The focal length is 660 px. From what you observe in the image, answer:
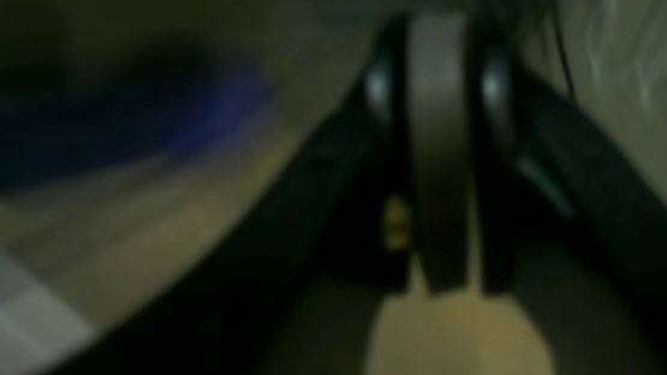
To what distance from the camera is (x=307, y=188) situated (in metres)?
0.081

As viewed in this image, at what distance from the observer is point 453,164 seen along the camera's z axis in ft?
0.305

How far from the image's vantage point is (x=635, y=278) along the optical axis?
0.197 ft

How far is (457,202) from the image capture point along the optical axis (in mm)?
95

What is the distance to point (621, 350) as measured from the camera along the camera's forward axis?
61mm

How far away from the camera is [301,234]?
2.90 inches
